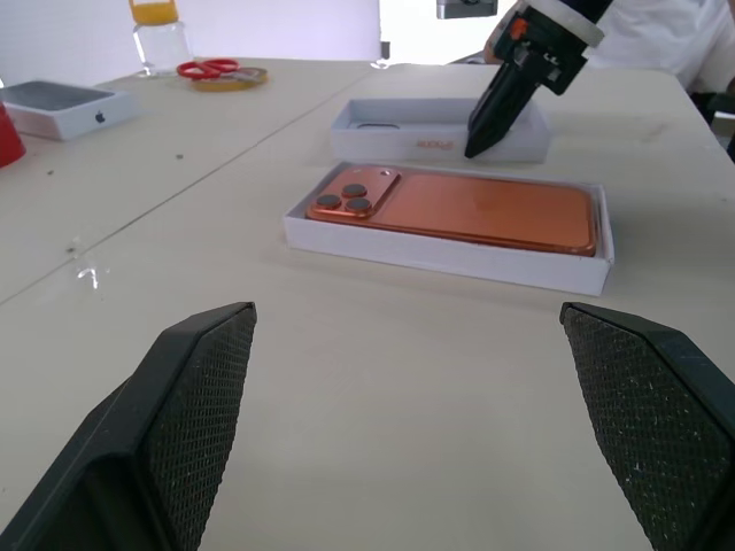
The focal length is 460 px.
Say the depth of the lid at pixel 391,145. (in inches) Digits only. If something is missing from the image, reply 'missing'.
15.2
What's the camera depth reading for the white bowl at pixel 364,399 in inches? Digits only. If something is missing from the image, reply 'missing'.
missing
